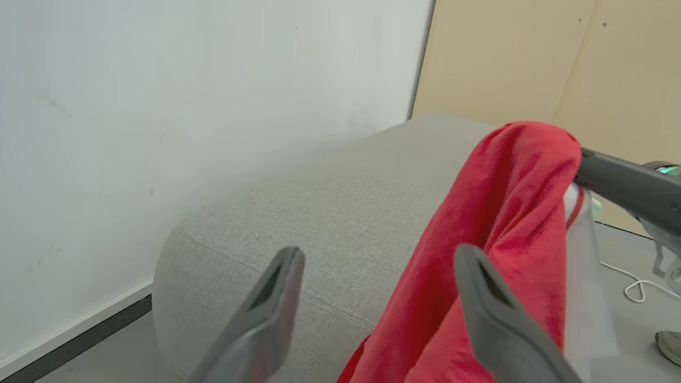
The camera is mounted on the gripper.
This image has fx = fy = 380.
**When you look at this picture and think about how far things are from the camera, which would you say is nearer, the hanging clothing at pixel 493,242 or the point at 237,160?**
the hanging clothing at pixel 493,242

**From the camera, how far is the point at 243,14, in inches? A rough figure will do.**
30 inches

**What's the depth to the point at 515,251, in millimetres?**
158 millimetres

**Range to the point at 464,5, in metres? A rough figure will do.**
1.43 metres

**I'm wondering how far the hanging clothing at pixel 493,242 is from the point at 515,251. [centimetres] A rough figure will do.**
1 centimetre

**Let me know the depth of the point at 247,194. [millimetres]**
557 millimetres

